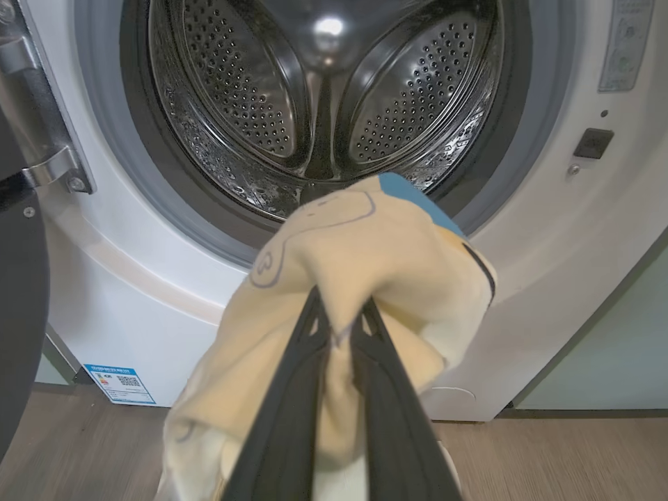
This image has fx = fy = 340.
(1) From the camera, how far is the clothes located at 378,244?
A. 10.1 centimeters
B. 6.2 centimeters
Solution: A.
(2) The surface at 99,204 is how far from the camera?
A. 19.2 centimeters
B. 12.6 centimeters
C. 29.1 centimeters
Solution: C.
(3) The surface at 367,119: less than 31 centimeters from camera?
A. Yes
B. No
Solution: B.
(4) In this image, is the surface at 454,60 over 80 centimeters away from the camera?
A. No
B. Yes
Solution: A.
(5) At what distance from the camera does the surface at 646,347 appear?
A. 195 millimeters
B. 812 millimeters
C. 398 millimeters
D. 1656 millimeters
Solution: C.
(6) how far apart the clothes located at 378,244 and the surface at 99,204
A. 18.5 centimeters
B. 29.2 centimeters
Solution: B.
